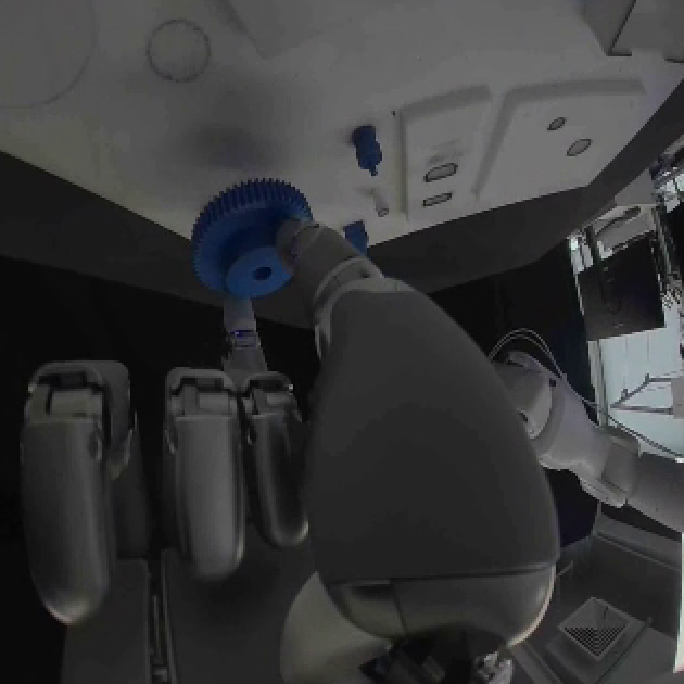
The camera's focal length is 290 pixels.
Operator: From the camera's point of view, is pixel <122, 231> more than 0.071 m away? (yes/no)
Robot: Yes
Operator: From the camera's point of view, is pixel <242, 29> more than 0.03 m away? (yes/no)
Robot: Yes
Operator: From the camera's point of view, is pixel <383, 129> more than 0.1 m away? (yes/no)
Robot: Yes
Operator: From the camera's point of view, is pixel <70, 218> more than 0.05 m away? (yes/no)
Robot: Yes
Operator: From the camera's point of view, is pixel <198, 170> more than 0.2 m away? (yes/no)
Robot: No
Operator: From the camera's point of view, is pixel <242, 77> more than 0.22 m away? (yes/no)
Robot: No
